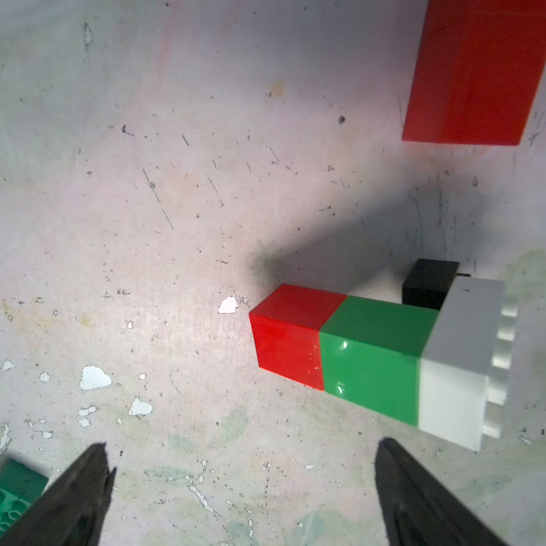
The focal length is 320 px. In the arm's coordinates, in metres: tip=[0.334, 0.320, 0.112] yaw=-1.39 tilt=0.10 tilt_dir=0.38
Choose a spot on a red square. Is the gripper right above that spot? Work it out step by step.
Red square: pixel (288, 317)
Spot straight below the gripper: (240, 300)
Gap right in the picture ≈ 0.021 m
Gap up in the picture ≈ 0.014 m (measured in the arm's xy plane; from this camera angle, the point appears below the landing spot)
Picture right, in the arm's axes = (cos(yaw), sin(yaw)) = (cos(-1.39), sin(-1.39)) = (0.180, -0.984)
Picture up, in the arm's axes = (-sin(yaw), cos(yaw)) = (0.984, 0.180)
Move = gap right × picture right + gap up × picture up = 0.021 × (0.180, -0.984) + 0.014 × (0.984, 0.180) = (0.018, -0.018) m
Goal = tip + move = (0.334, 0.320) + (0.018, -0.018) = (0.352, 0.302) m
Length of the move = √(0.018² + (-0.018)²) = 0.025 m
Lined up (within 0.02 m)? 0.025 ≥ 0.02, so no
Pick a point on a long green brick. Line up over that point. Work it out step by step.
Long green brick: pixel (17, 489)
Spot straight below the gripper: (240, 300)
Gap right in the picture ≈ -0.156 m
Gap up in the picture ≈ -0.135 m
Picture right, in the arm's axes = (cos(yaw), sin(yaw)) = (cos(-1.39), sin(-1.39)) = (0.180, -0.984)
Picture up, in the arm's axes = (-sin(yaw), cos(yaw)) = (0.984, 0.180)
Move = gap right × picture right + gap up × picture up = -0.156 × (0.180, -0.984) + (-0.135) × (0.984, 0.180) = (-0.161, 0.129) m
Goal = tip + move = (0.334, 0.320) + (-0.161, 0.129) = (0.173, 0.449) m
Length of the move = √((-0.161)² + 0.129²) = 0.206 m
Already lined up (within 0.02 m)? 0.206 ≥ 0.02, so no
